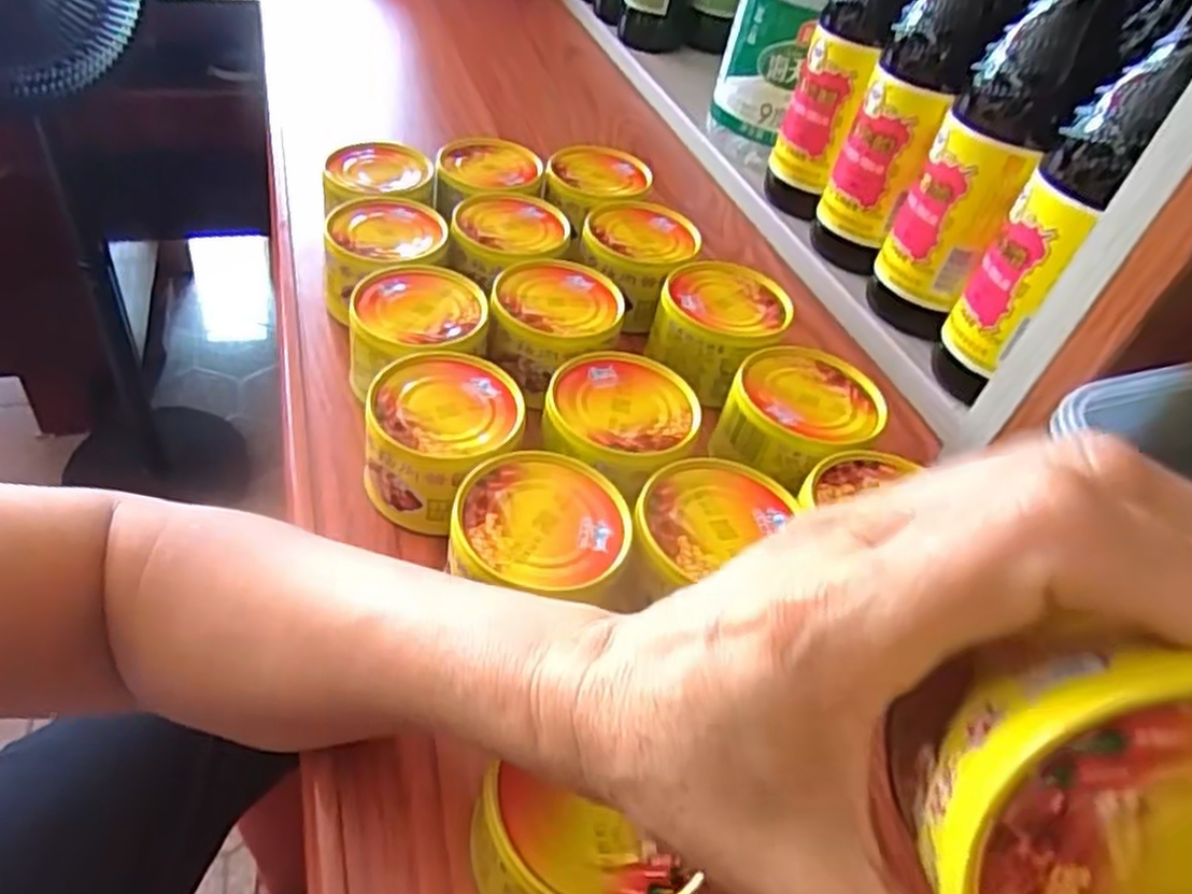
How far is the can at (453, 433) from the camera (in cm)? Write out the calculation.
Edge pixels: (444, 352), (444, 538)
Real size ≈ 8.6 cm
Size in pixels = 538 - 352 = 186 px
Focal length ≈ 810 px
Depth = focal length × real size / size in pixels = 810 × 8.6 / 186 = 37.5 cm
